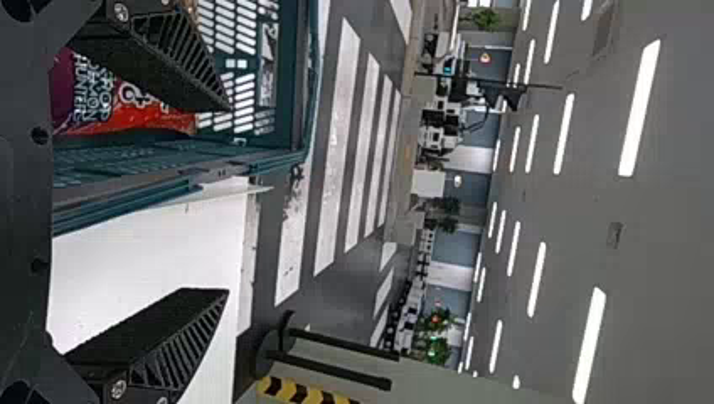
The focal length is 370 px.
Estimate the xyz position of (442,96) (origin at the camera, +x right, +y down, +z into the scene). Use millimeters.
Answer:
(2031, -2486, 8739)

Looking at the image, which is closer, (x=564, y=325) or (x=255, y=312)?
(x=255, y=312)

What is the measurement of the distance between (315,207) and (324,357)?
1239 millimetres

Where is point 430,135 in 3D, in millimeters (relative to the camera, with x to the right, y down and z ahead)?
(1779, -1584, 8909)

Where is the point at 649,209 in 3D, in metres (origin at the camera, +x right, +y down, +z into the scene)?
(2.451, 0.078, 3.036)

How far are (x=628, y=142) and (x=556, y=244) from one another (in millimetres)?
2149

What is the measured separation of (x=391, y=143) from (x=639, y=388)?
4.20m

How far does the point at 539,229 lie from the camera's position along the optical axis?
6.38m

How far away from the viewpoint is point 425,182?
8.73m

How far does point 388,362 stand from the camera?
2968mm

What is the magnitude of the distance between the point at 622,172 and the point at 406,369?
2.83 meters

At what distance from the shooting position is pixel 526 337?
607.2 cm

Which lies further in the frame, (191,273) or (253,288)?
(253,288)

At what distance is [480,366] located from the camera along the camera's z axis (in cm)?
968.9

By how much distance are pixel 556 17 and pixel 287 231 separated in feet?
26.01

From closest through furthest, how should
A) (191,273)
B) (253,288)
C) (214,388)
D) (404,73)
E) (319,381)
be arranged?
(191,273)
(214,388)
(253,288)
(319,381)
(404,73)

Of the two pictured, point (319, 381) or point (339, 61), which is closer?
point (319, 381)

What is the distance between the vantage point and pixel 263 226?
2.24 m

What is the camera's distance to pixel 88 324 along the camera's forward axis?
1.163ft

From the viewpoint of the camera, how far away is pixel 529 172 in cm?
789.0

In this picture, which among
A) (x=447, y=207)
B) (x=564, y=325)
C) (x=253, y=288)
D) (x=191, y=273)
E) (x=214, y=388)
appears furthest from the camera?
(x=447, y=207)

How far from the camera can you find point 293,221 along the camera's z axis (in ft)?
8.73

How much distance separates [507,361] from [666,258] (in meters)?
5.06
